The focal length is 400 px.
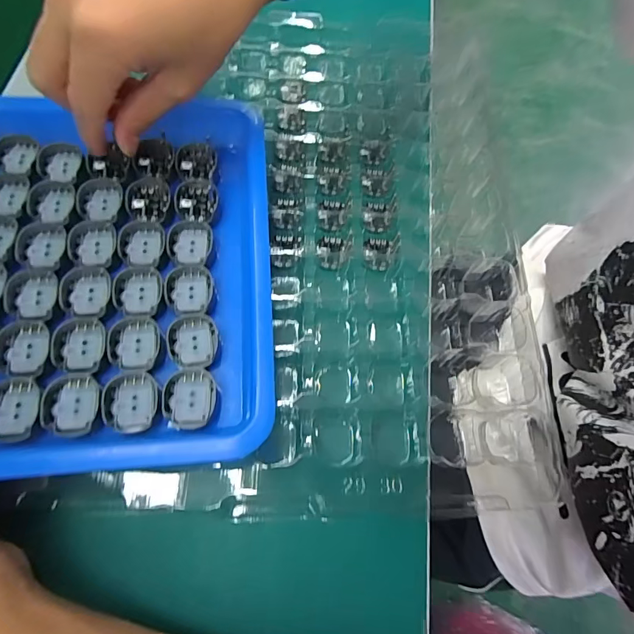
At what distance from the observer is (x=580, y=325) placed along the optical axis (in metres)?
0.30

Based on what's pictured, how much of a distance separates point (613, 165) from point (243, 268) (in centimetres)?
142.9

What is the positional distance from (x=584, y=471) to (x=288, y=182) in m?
0.28

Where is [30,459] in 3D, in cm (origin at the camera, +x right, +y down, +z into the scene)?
(-12.2, 6.1, 17.1)

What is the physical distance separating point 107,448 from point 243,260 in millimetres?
120

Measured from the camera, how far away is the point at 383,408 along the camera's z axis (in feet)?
0.74

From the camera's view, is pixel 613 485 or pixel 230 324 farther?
pixel 613 485

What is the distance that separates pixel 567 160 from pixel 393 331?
1338 mm

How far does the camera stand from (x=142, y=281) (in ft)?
0.72

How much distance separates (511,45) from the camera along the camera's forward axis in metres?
1.41

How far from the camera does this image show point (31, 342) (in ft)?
0.66

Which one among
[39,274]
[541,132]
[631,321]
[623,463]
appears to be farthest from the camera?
[541,132]

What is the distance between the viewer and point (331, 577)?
215 millimetres

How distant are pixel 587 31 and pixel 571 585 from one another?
1793 mm

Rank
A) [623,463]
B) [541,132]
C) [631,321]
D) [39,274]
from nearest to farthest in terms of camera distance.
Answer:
[39,274]
[623,463]
[631,321]
[541,132]

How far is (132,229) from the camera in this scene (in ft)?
0.76

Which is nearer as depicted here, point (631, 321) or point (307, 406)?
point (307, 406)

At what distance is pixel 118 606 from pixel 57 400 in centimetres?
9.9

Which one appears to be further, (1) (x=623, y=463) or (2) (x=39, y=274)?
(1) (x=623, y=463)

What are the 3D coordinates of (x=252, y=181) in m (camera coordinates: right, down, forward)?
(-0.041, -0.087, 0.256)

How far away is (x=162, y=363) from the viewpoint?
20.3 cm

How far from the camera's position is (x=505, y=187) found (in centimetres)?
124.6

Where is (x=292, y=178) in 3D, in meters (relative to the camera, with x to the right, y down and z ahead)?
(-0.018, -0.102, 0.295)
